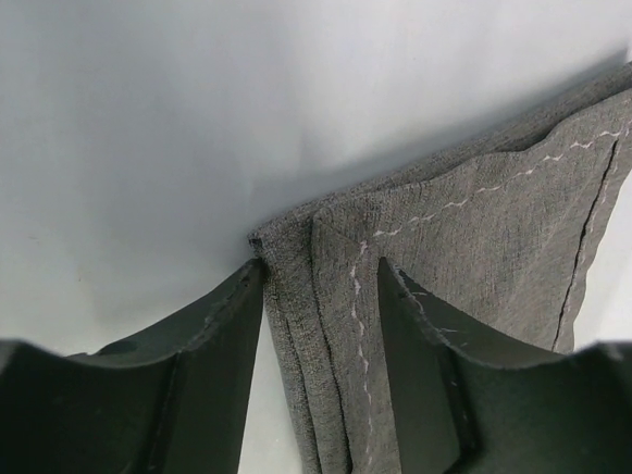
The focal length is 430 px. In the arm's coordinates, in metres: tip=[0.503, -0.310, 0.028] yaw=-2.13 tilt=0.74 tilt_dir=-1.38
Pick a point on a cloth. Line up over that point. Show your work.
Cloth: at (495, 221)
Spot straight below the gripper: (316, 259)
Gap right in the picture ≈ 0.098 m
Gap up in the picture ≈ -0.010 m (as if seen from straight overhead; perspective puts the point's pixel above the landing spot)
Picture right, in the arm's axes = (cos(yaw), sin(yaw)) = (cos(-2.13), sin(-2.13)) = (-0.531, -0.848)
Picture up, in the arm's axes = (-sin(yaw), cos(yaw)) = (0.848, -0.531)
Move = gap right × picture right + gap up × picture up = 0.098 × (-0.531, -0.848) + (-0.010) × (0.848, -0.531) = (-0.061, -0.078) m
Target = tip + move = (0.503, -0.310) + (-0.061, -0.078) = (0.442, -0.388) m
Distance to move = √((-0.061)² + (-0.078)²) = 0.099 m
Already lined up (within 0.02 m)? 0.099 ≥ 0.02, so no
